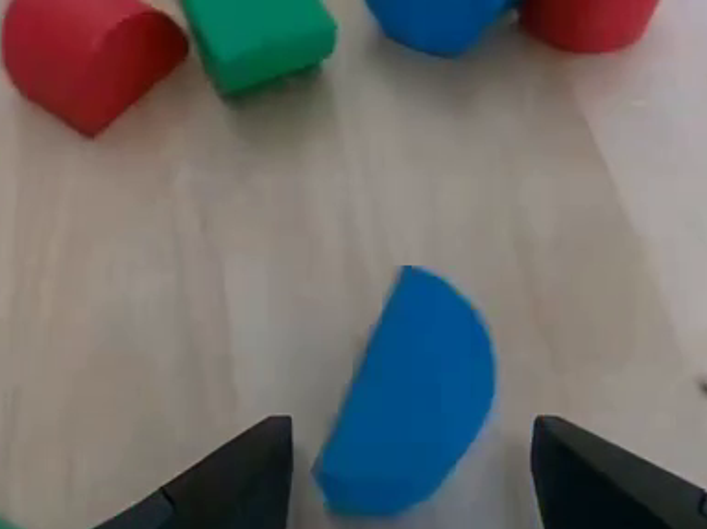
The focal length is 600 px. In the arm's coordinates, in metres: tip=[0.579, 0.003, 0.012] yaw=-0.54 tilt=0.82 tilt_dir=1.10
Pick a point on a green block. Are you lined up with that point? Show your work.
Green block: at (264, 37)
Going straight down, the gripper lands at: (415, 436)
Error right in the image ≈ -0.031 m
Error up in the image ≈ 0.089 m
Image right, in the arm's axes = (cos(yaw), sin(yaw)) = (cos(-0.54), sin(-0.54)) = (0.858, -0.514)
Image up, in the arm's axes = (-sin(yaw), cos(yaw)) = (0.514, 0.858)
Move = error right × image right + error up × image up = -0.031 × (0.858, -0.514) + 0.089 × (0.514, 0.858) = (0.019, 0.092) m
New position = tip + move = (0.579, 0.003) + (0.019, 0.092) = (0.598, 0.095) m
Distance to move = √(0.019² + 0.092²) = 0.094 m
Lined up (within 0.02 m)? 0.094 ≥ 0.02, so no
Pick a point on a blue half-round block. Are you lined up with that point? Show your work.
Blue half-round block: at (386, 435)
Going straight down, the gripper lands at: (415, 436)
Error right in the image ≈ -0.005 m
Error up in the image ≈ -0.002 m
Image right, in the arm's axes = (cos(yaw), sin(yaw)) = (cos(-0.54), sin(-0.54)) = (0.858, -0.514)
Image up, in the arm's axes = (-sin(yaw), cos(yaw)) = (0.514, 0.858)
Move = error right × image right + error up × image up = -0.005 × (0.858, -0.514) + (-0.002) × (0.514, 0.858) = (-0.005, 0.001) m
New position = tip + move = (0.579, 0.003) + (-0.005, 0.001) = (0.574, 0.004) m
Distance to move = √((-0.005)² + 0.001²) = 0.005 m
Lined up (within 0.02 m)? 0.005 < 0.02, so yes
